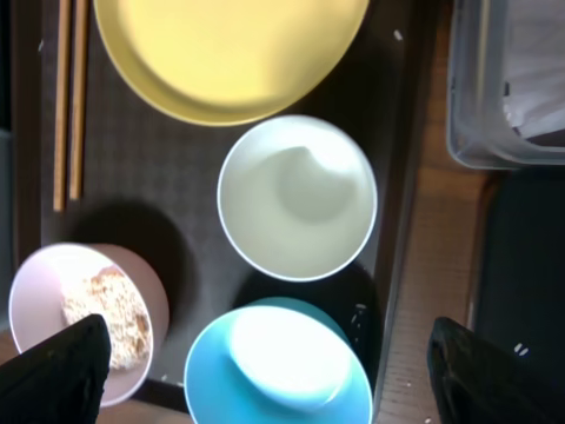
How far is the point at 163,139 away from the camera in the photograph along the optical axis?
27.7cm

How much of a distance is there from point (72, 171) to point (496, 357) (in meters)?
0.304

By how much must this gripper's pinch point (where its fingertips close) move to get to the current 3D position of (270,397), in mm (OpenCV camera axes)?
(-5, 105, 191)

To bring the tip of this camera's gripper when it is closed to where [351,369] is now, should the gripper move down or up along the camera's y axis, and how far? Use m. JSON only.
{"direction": "down", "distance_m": 0.065}

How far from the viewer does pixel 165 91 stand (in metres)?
0.262

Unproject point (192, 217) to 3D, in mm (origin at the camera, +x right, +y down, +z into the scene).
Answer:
(-67, 4, 281)

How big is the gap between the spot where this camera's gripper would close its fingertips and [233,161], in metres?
0.111

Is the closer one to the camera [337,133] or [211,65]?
[337,133]

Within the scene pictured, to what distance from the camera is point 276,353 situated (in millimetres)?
280

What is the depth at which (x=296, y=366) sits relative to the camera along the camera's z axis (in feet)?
0.912

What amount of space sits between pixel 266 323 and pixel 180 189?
0.116 m

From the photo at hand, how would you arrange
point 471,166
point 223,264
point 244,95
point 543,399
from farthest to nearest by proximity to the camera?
point 223,264 > point 244,95 > point 471,166 > point 543,399

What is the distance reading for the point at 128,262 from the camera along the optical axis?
263mm

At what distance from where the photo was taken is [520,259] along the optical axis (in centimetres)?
24.1

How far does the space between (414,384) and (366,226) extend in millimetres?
152

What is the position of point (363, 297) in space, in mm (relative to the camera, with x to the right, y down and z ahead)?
(55, 58, 264)

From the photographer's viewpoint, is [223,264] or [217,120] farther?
[223,264]

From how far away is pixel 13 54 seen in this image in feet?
0.936

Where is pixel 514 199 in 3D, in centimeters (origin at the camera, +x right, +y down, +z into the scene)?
(14.0, -0.8, 23.7)

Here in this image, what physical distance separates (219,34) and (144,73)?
0.059 meters

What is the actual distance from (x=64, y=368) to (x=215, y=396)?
0.214m

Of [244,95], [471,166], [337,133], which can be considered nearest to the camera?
[337,133]

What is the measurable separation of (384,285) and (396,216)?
4.8 cm

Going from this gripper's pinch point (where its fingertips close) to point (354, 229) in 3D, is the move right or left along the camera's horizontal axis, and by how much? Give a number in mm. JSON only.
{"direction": "right", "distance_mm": 40}

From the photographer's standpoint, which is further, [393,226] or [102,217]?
[102,217]

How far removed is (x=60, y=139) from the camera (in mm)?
290

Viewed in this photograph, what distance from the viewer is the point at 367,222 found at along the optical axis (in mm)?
177
